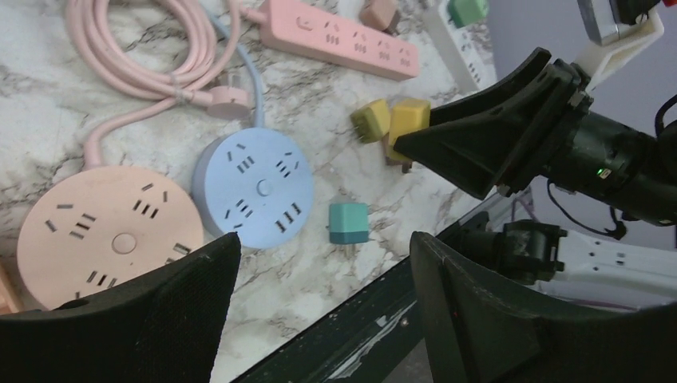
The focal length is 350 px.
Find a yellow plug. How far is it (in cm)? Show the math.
Position in the image: (370, 119)
Endpoints: (365, 106), (381, 137)
Apparent span = √((381 - 365)² + (137 - 106)²) = 35 px
Actual span ≈ 4.2 cm
Distance from the camera = focal length × actual span / apparent span = 350 × 4.2 / 35 = 42.0 cm
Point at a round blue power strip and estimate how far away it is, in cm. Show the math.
Position in the image: (252, 175)
Endpoints: (232, 134), (276, 245)
Apparent span = √((276 - 232)² + (245 - 134)²) = 119 px
Actual span ≈ 10.4 cm
Distance from the camera = focal length × actual span / apparent span = 350 × 10.4 / 119 = 30.6 cm
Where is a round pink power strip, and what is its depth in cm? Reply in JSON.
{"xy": [111, 225], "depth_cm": 23.0}
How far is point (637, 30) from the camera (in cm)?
20.4
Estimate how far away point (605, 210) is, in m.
0.69
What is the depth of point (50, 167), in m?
0.23
